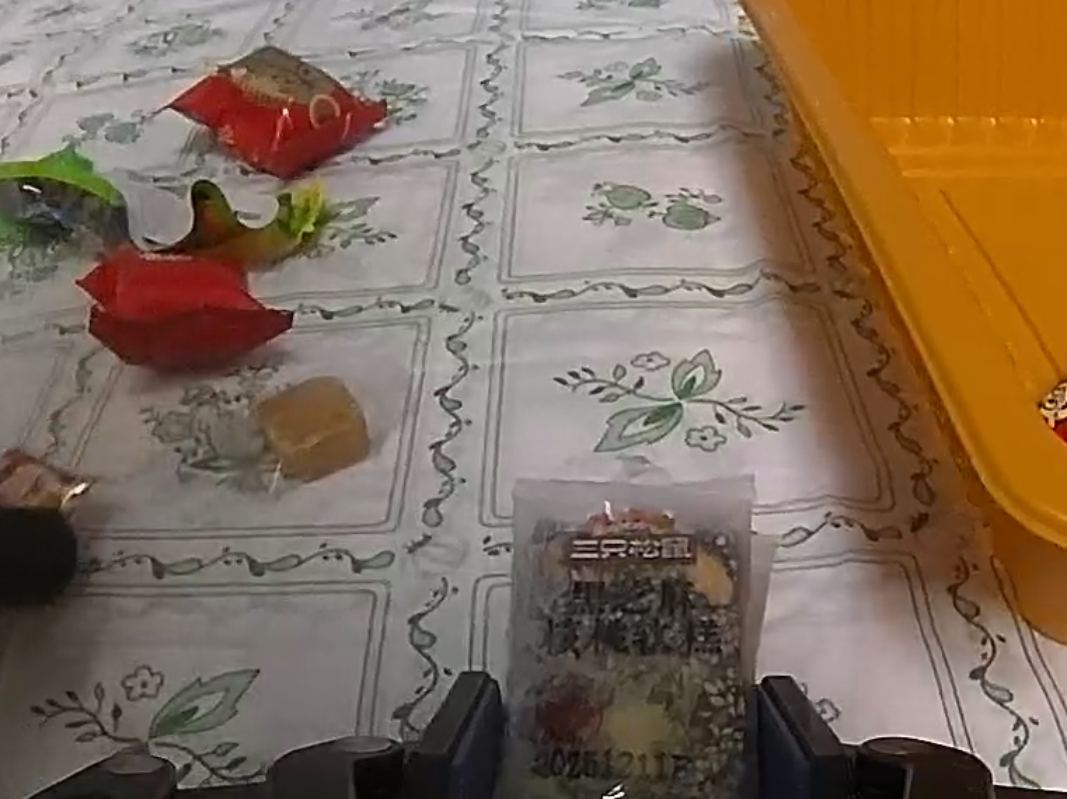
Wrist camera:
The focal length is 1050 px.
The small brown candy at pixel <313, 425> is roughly 0.021 m across.
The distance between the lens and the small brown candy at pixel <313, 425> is 0.217 m.
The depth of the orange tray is 0.333 m.
